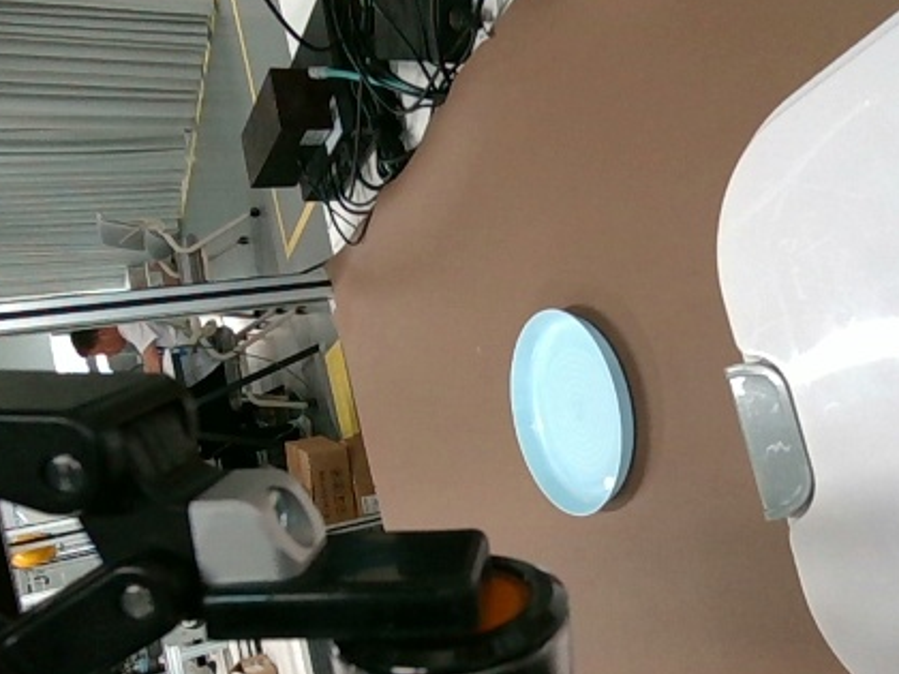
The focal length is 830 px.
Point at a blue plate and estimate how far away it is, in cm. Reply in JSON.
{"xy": [572, 399], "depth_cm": 74.4}
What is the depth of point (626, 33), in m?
0.605
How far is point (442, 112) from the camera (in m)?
0.889
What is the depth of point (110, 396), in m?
0.196
